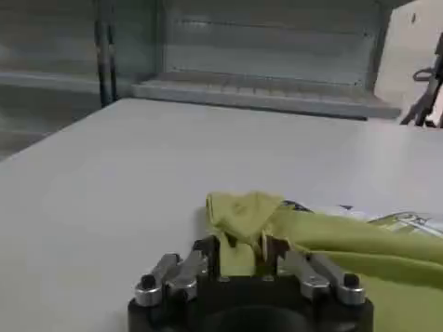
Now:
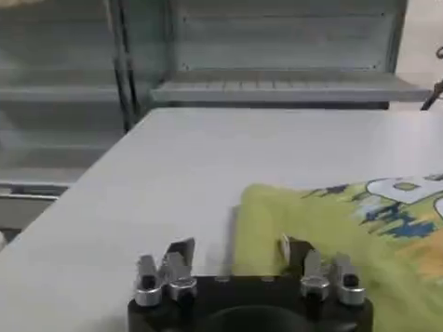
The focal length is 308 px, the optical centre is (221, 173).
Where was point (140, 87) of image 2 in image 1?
[121, 81]
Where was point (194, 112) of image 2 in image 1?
[159, 105]
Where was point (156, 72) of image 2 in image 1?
[143, 70]
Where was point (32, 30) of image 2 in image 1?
[24, 17]
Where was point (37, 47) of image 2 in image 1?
[28, 35]
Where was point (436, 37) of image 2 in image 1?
[413, 61]
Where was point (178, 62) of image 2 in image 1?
[165, 63]
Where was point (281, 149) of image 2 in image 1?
[227, 142]
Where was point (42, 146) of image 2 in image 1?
[25, 133]
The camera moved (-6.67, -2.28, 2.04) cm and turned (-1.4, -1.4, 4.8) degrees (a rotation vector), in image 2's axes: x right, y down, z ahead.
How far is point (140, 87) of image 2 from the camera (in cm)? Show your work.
Match in image 1: (121, 81)
Lens distortion: small
Corrected for the turn = (121, 81) rotated by (1.4, 1.4, -4.8) degrees = (121, 82)
Disparity in x = 121 - 140 = -19 px
Pixels from centre = 121 - 221 = -100 px
Depth = (focal length * move right - pixels from centre * move ahead) / disparity = (308 * (-6.67) - (-100) * 2.04) / (-19) = (-2054.36 - (-204)) / (-19) = -1850.36 / (-19) = 97.4 cm
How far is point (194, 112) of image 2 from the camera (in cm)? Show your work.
Match in image 1: (159, 105)
Lens distortion: small
Corrected for the turn = (159, 105) rotated by (1.4, 1.4, -4.8) degrees = (161, 103)
Disparity in x = 161 - 194 = -33 px
Pixels from centre = 161 - 221 = -60 px
Depth = (focal length * move right - pixels from centre * move ahead) / disparity = (308 * (-6.67) - (-60) * 2.04) / (-33) = (-2054.36 - (-122.4)) / (-33) = -1931.96 / (-33) = 58.5 cm
